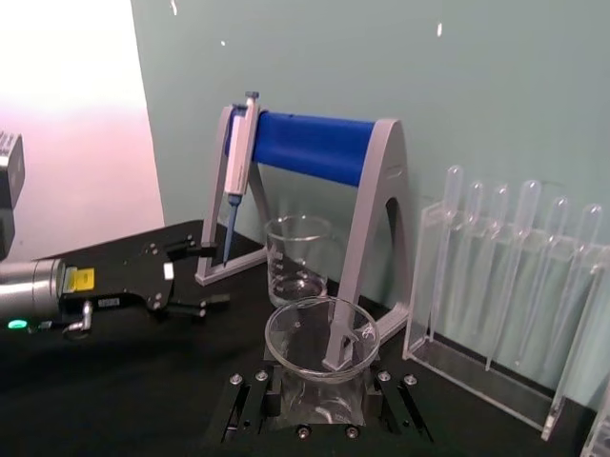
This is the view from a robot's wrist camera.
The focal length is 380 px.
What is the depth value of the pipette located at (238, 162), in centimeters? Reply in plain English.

Its depth is about 49.8 cm.

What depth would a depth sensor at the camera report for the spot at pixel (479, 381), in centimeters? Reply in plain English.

It's 40.4 cm away.

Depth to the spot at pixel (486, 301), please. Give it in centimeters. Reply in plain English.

It's roughly 42.1 cm from the lens.

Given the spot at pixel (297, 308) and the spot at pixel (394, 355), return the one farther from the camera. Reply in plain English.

The spot at pixel (394, 355), by depth.

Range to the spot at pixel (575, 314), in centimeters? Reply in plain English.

That's 35.9 cm.

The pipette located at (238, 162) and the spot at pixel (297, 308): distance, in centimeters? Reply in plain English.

36.5 cm or so.

